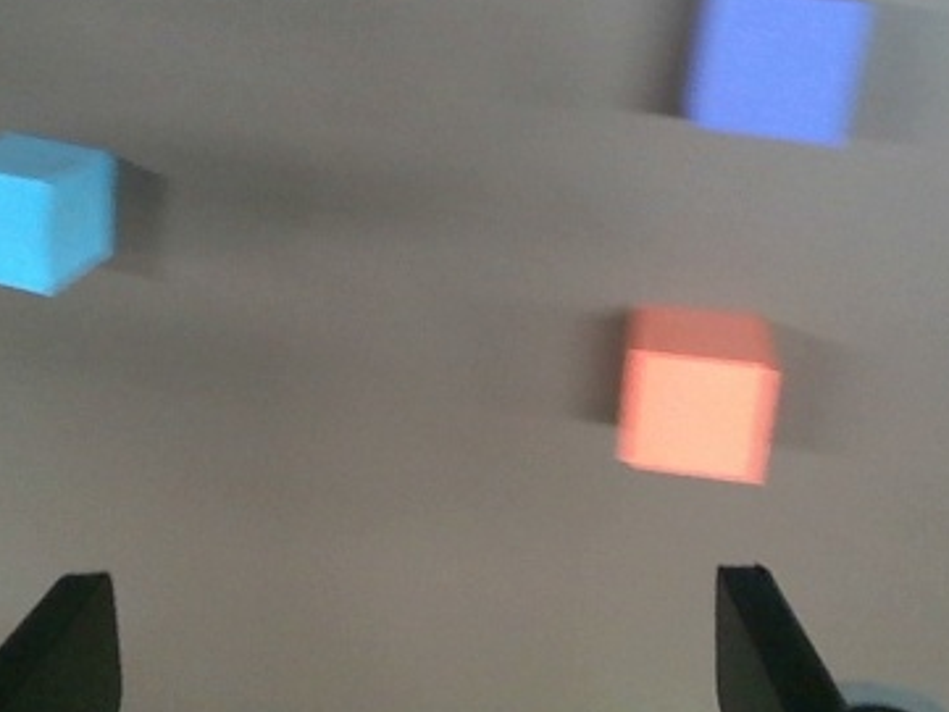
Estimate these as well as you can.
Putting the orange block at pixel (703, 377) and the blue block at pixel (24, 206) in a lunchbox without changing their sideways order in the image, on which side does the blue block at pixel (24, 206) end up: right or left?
Left.
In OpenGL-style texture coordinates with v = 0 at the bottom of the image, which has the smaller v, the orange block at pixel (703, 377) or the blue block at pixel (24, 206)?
The orange block.
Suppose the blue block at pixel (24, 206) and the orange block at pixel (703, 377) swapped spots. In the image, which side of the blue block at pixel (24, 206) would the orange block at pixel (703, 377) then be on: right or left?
Left.
